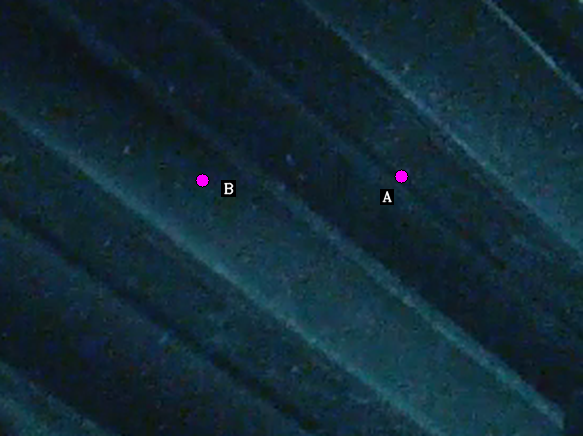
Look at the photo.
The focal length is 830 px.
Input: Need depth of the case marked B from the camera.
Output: Looks like 13.5 centimetres.
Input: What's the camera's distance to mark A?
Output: Maybe 14.8 centimetres.
